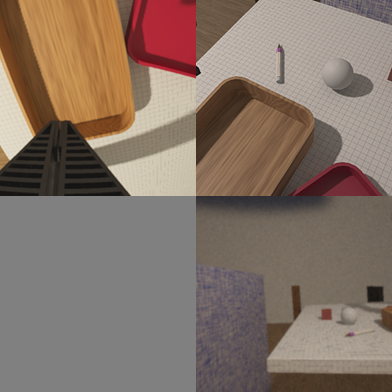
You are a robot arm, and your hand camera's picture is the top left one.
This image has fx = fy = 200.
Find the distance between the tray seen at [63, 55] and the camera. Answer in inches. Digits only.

12.7

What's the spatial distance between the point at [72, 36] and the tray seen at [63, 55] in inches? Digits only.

1.4

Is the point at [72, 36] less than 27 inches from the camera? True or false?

true

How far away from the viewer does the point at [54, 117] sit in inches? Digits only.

14.8

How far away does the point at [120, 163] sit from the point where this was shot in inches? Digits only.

17.8

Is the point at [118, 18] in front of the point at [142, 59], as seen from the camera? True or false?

true

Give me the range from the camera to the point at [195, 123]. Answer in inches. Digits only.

16.5

